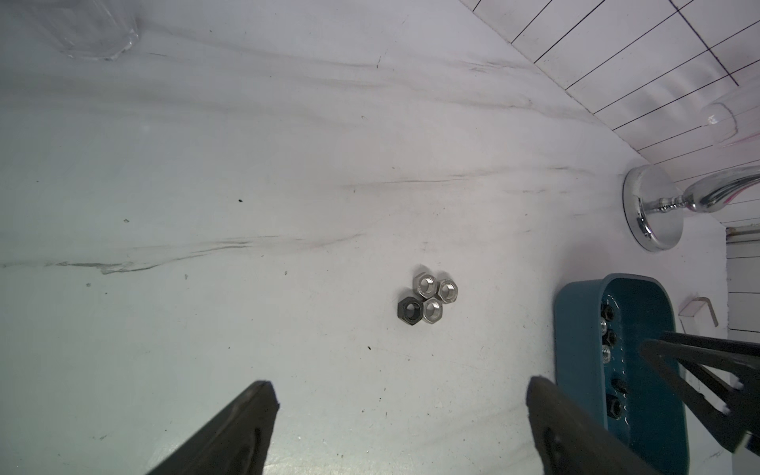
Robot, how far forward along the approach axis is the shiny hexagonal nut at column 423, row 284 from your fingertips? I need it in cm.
About 17.1 cm along the axis.

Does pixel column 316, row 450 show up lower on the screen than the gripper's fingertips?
Yes.

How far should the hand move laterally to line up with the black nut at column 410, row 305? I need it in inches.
0.8 in to the right, approximately.

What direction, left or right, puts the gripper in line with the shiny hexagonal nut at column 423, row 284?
Easy: right.

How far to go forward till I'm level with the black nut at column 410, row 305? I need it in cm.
Estimated 15.5 cm.

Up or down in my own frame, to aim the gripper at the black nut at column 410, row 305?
For pointing at the black nut at column 410, row 305, the required vertical shift in the end effector's frame is down.

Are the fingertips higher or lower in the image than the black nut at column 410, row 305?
The fingertips are lower in the image.

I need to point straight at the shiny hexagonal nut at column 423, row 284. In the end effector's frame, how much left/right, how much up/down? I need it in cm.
Move the gripper 3.6 cm to the right and 8.2 cm down.

